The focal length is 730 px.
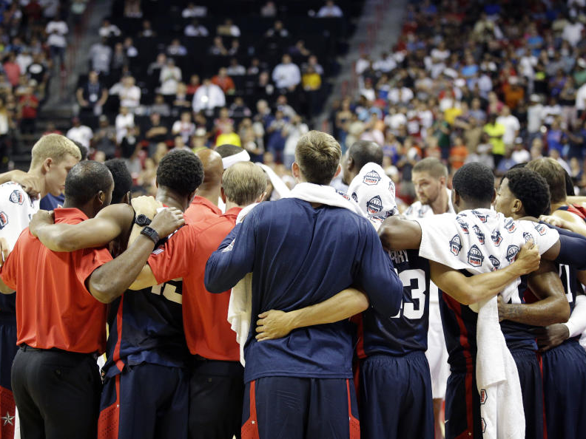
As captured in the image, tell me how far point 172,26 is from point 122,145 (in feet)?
19.7

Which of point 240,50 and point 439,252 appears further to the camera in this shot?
point 240,50

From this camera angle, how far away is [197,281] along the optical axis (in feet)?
12.6

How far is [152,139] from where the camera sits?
60.7ft

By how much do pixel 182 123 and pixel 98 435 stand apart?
15.3 metres

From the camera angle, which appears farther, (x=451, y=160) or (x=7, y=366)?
(x=451, y=160)

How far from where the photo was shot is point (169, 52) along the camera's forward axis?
21131 millimetres

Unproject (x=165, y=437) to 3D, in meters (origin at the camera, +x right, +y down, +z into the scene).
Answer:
(-0.67, 1.14, 3.81)

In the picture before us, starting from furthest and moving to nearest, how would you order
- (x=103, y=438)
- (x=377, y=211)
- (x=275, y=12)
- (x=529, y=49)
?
(x=275, y=12) → (x=529, y=49) → (x=377, y=211) → (x=103, y=438)

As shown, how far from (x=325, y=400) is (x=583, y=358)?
181cm

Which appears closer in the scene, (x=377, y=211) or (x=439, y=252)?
(x=439, y=252)

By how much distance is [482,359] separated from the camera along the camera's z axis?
3.86 metres

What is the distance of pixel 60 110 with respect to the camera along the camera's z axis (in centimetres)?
2134

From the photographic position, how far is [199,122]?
1846 centimetres

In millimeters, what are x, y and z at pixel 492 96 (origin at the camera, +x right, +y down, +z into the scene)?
(4822, -2979, 17608)

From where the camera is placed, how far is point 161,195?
13.2 ft

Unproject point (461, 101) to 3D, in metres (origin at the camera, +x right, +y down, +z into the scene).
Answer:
(4.25, -2.98, 18.38)

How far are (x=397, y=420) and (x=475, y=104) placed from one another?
48.9ft

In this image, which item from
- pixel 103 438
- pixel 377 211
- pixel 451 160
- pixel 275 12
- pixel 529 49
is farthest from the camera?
pixel 275 12

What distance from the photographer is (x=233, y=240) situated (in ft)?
11.7

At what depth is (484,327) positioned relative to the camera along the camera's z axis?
12.7 ft

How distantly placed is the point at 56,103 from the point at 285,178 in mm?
11711

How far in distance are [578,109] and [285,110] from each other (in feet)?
23.8
